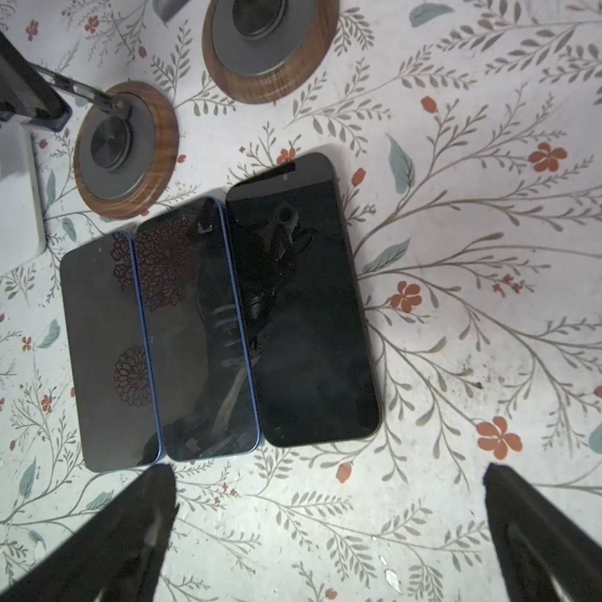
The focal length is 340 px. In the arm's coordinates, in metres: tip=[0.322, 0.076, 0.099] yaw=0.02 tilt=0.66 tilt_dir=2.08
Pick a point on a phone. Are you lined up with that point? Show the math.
Phone: at (316, 398)
Spot straight below the gripper: (381, 415)
Error right in the image ≈ -0.036 m
Error up in the image ≈ 0.006 m
Image right, in the arm's axes = (cos(yaw), sin(yaw)) = (cos(0.02), sin(0.02)) = (1.000, 0.020)
Image up, in the arm's axes = (-sin(yaw), cos(yaw)) = (-0.020, 1.000)
Move = error right · image right + error up · image up = -0.036 · (1.000, 0.020) + 0.006 · (-0.020, 1.000) = (-0.036, 0.005) m
Target = tip + move = (0.322, 0.076) + (-0.036, 0.005) = (0.286, 0.081) m
Distance to move = √((-0.036)² + 0.005²) = 0.036 m
Lined up (within 0.02 m)? 0.036 ≥ 0.02, so no
